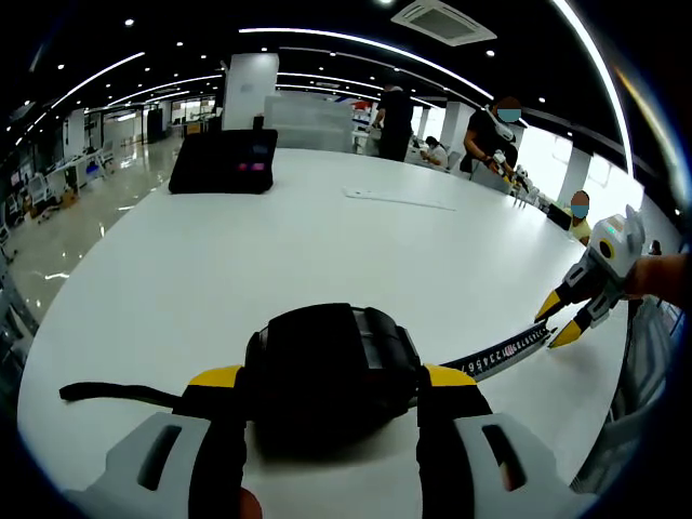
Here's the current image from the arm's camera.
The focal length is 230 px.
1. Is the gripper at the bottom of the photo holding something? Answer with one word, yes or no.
Yes
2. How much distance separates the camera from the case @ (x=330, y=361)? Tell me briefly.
It's about 75 millimeters away.
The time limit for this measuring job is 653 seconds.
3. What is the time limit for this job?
The time limit for this job is 653 seconds.
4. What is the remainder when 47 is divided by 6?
Five
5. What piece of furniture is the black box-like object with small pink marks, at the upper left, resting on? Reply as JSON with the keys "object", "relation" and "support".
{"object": "black box-like object", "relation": "on", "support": "white table"}
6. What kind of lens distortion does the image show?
Wide-angle fisheye distortion
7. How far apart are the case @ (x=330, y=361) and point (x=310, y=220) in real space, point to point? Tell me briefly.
306 millimeters
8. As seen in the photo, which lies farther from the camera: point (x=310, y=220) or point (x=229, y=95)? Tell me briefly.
It would be point (x=229, y=95).
